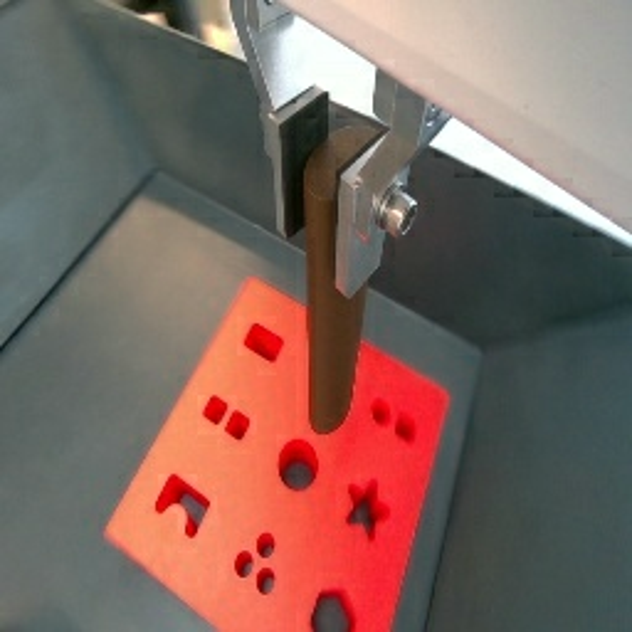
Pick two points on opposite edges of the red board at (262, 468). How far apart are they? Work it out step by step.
True size ≈ 22.6 cm
Opposite edges: (171, 416), (409, 552)
Size in pixels = √((409 - 171)² + (552 - 416)²) = 274 px
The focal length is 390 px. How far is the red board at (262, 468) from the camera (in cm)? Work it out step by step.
Distance from the camera = focal length · true size / size in pixels = 390 · 22.6 / 274 = 32.2 cm
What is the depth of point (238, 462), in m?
0.340
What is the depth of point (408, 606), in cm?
34.3
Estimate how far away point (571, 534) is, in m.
0.294
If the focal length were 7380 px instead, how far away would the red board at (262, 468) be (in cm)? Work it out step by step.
Distance from the camera = focal length · true size / size in pixels = 7380 · 22.6 / 274 = 608.7 cm
